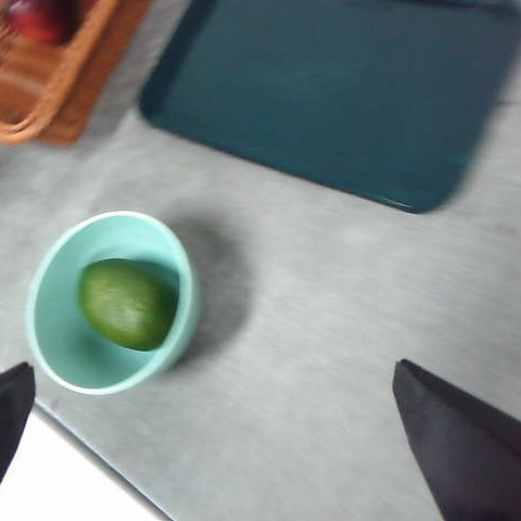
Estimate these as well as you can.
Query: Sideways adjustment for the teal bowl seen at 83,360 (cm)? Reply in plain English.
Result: Maybe 8.9 centimetres left.
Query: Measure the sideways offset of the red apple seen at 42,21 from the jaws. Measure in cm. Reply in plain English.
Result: That's 15.1 centimetres left.
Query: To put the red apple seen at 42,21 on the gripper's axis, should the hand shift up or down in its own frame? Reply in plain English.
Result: Move up.
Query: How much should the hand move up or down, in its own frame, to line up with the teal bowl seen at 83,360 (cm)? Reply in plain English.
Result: It's 11.1 centimetres down.
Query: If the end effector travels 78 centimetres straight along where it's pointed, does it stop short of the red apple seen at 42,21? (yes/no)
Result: No.
